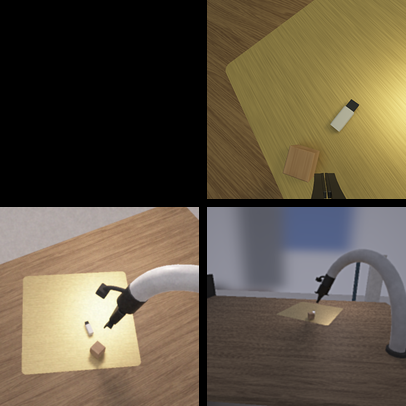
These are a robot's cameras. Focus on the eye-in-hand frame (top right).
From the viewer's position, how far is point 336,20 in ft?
0.930

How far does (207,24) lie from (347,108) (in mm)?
402

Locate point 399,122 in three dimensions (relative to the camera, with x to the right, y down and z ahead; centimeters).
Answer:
(13.7, 3.4, 21.3)

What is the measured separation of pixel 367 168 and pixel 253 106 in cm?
22.1

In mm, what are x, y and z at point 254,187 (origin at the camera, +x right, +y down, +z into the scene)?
(-85, 146, 249)

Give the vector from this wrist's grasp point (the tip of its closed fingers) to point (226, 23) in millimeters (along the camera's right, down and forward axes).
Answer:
(-208, -248, 237)

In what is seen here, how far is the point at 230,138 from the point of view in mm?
285

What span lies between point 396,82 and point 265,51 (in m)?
0.253

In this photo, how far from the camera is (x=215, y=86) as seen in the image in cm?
32.6

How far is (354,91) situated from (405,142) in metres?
0.103

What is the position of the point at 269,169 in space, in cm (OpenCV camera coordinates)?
(-6.2, 11.6, 25.0)

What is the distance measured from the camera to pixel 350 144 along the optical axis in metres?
0.224

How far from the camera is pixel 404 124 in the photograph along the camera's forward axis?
0.210 m

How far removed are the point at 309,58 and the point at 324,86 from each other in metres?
0.065

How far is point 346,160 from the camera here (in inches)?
8.66

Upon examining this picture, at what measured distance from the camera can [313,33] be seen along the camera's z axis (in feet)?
0.954

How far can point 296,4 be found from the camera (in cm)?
32.0

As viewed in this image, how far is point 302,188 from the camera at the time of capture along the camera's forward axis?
0.228m

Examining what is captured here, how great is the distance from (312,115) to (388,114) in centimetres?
11.8
